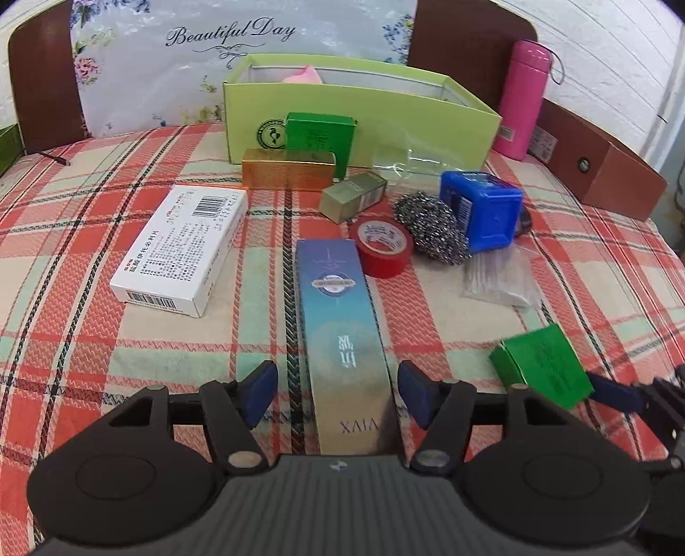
Find which of the lime open box @ column 360, row 120 and the long blue-and-gold carton @ column 343, row 342 lies farther from the camera.
the lime open box
The spot at pixel column 438, row 344 from the long blue-and-gold carton @ column 343, row 342, distance?
0.070 m
how far between the lime open box @ column 360, row 120 and the spot at pixel column 375, row 125
0.015 m
For the spot at pixel column 152, row 282 and the spot at pixel column 370, row 26, whose distance to the camera is larger?
the spot at pixel column 370, row 26
